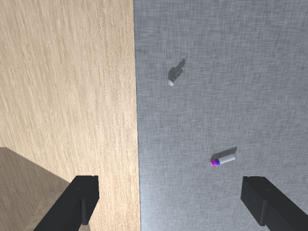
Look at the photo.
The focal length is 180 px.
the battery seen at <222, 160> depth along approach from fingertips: 8.6 in
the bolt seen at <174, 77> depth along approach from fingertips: 7.1 in
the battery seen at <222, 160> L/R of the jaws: right
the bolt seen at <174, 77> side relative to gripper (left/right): right
